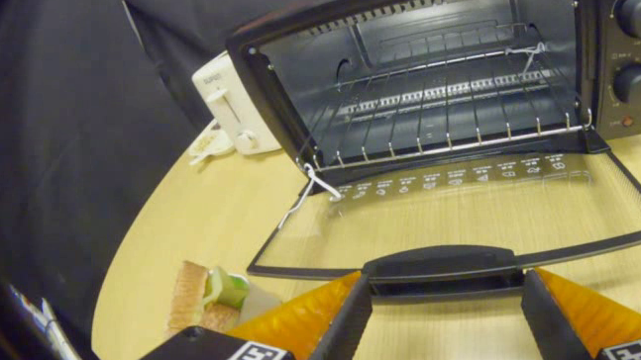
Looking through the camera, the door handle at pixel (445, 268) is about 6 inches away.
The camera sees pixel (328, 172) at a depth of 12 inches.
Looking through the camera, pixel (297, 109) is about 10 inches away.
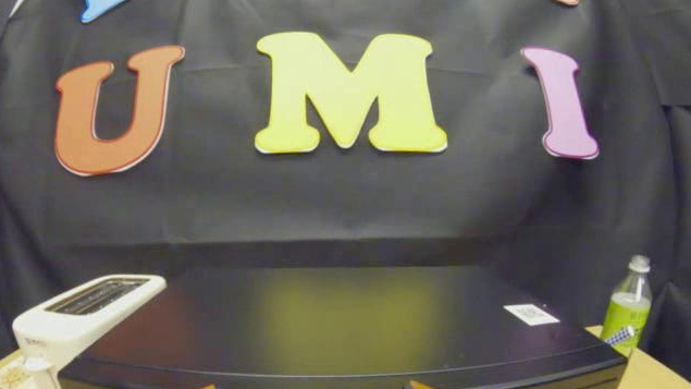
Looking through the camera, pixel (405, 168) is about 24 inches away.
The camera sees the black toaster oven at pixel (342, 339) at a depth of 7 inches.
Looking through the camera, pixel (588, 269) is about 24 inches away.
